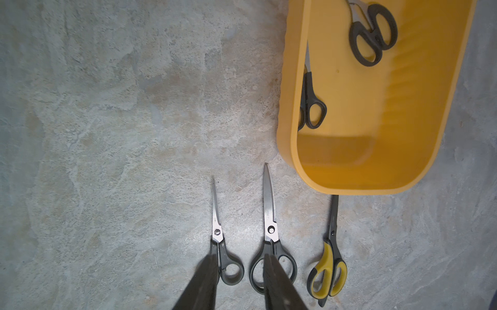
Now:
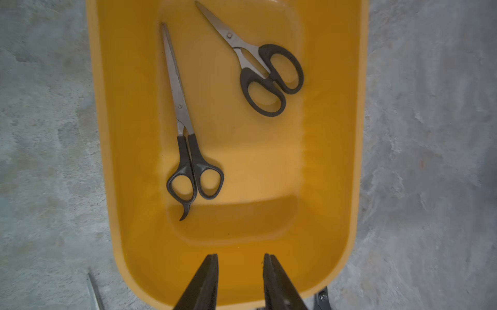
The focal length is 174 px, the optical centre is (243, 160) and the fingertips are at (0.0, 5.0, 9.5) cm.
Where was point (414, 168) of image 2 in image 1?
[455, 127]
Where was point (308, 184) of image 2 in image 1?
[385, 125]
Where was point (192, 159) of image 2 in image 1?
[308, 93]
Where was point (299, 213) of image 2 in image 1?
[373, 149]
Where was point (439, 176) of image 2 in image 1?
[470, 136]
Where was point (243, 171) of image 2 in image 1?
[338, 109]
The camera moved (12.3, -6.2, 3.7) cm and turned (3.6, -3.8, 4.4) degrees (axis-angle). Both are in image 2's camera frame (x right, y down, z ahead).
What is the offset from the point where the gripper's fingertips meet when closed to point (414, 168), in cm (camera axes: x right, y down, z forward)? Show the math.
Same point in image 1: (455, 127)
Lens distortion: small
Corrected for the turn = (455, 127) rotated by (-3.6, 3.8, -4.4) degrees = (480, 118)
Parallax in x = 480 - 414 = 66 px
Pixels from centre = 480 - 243 = 237 px
Depth = (focal length * move right - pixels from centre * move ahead) / parallax = (174 * 12.3 - 237 * 3.7) / 66 = (2140.2 - 876.9) / 66 = 1263.3 / 66 = 19.1 cm
Right of the camera = (x - centre x) * depth / focal length = (414 - 243) * 19.1 / 174 = 18.8 cm
Down from the camera = (y - centre y) * depth / focal length = (168 - 160) * 19.1 / 174 = 0.9 cm
From the fingertips = (right, down, depth) - fingertips = (18.8, 0.9, 19.1) - (0.0, 5.0, 9.5) = (18.8, -4.1, 9.6) cm
If I closed now, would that point be between the fingertips? no
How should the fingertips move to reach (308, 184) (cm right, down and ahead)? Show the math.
Same point in image 1: (385, 125)
Lens distortion: small
Corrected for the turn = (385, 125) rotated by (-3.6, 3.8, -4.4) degrees = (400, 123)
Parallax in x = 400 - 308 = 92 px
Pixels from centre = 400 - 243 = 157 px
Depth = (focal length * move right - pixels from centre * move ahead) / parallax = (174 * 12.3 - 157 * 3.7) / 92 = (2140.2 - 580.9) / 92 = 1559.3 / 92 = 16.9 cm
Right of the camera ~ 6.4 cm
Down from the camera ~ 2.2 cm
From the fingertips = (right, down, depth) - fingertips = (6.4, 2.2, 16.9) - (0.0, 5.0, 9.5) = (6.4, -2.8, 7.4) cm
If I closed now, would that point be between the fingertips? no
